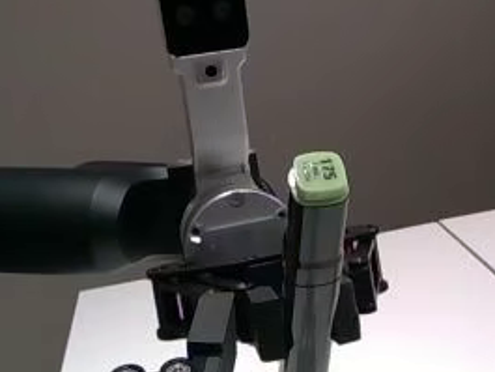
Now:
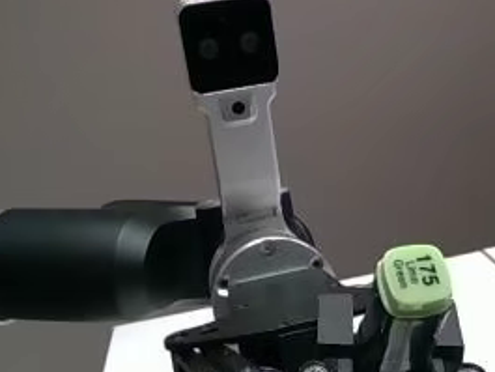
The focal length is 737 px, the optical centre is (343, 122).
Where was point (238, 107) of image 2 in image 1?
[210, 70]
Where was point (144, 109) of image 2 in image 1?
[108, 82]
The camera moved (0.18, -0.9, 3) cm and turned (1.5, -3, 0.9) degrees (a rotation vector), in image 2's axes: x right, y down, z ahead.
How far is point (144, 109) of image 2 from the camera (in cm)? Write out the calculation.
Match in image 1: (108, 82)
Lens distortion: small
Without the rotation = (108, 82) rotated by (-1.5, 3, -0.9) degrees = (150, 105)
Shift in x = 150 − 144 = 6 px, too small to triangulate
Estimated depth ≈ 158.4 cm
